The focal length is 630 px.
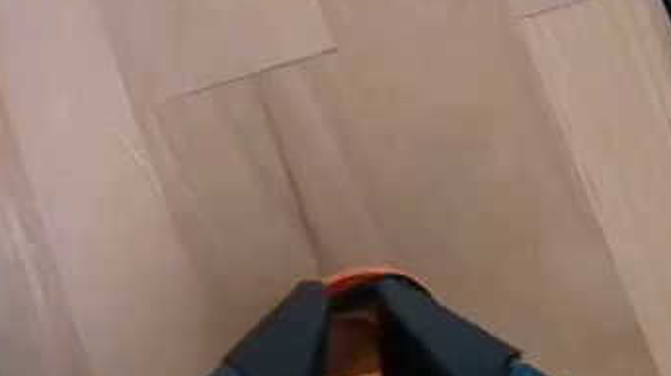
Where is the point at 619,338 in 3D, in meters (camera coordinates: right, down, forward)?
(0.066, 0.035, 0.151)

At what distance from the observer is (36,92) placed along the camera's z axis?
0.404ft

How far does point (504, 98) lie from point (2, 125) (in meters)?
0.11

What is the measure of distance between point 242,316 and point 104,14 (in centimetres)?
6.9

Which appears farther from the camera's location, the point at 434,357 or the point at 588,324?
the point at 588,324

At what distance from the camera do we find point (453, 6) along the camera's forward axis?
6.09 inches

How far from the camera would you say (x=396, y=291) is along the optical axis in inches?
3.95

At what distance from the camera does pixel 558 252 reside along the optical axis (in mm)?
150

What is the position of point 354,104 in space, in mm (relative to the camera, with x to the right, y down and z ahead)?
(4, -19, 142)

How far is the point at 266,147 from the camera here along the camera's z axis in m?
0.14

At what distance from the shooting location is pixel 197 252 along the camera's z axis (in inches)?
4.97

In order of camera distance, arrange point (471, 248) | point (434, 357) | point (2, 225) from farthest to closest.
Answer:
1. point (471, 248)
2. point (2, 225)
3. point (434, 357)

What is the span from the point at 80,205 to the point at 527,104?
4.12 inches

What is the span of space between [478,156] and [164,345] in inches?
3.21

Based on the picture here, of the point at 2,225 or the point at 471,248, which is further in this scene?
the point at 471,248

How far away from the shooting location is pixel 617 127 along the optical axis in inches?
6.37

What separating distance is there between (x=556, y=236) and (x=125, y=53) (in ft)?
0.35

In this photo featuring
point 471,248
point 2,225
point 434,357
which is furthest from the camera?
point 471,248

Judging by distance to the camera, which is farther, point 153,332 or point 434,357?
point 153,332

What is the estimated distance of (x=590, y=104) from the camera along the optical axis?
0.16 meters

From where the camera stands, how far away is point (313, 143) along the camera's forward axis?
0.453ft

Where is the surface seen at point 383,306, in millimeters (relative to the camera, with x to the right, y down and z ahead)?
(7, 19, 98)

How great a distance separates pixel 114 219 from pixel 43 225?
0.01 metres
